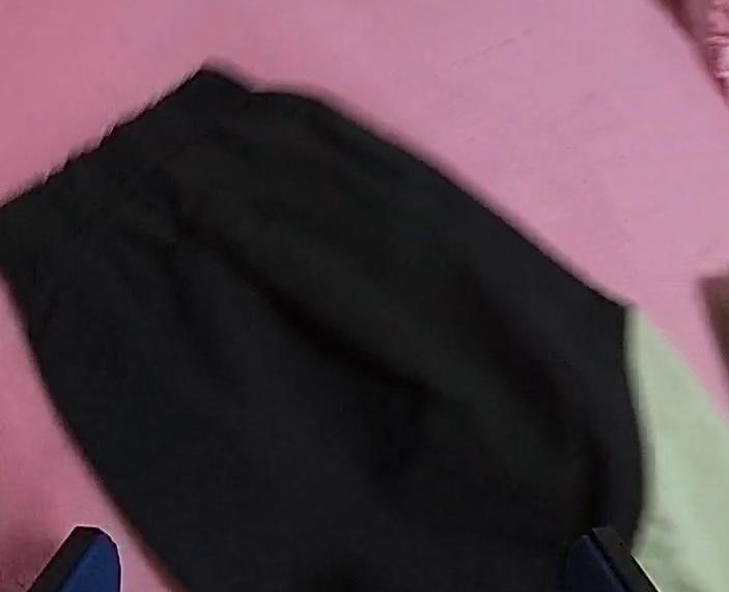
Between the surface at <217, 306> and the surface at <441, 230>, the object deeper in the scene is the surface at <441, 230>.
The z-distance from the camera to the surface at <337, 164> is 0.207 m.
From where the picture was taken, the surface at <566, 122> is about 0.319 m away.
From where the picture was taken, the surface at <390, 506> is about 0.166 m away.
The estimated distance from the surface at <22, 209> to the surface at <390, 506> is 0.136 m.
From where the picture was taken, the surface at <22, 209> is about 0.168 m away.
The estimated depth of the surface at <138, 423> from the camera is 0.154 m.
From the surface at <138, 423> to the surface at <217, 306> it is 0.039 m.
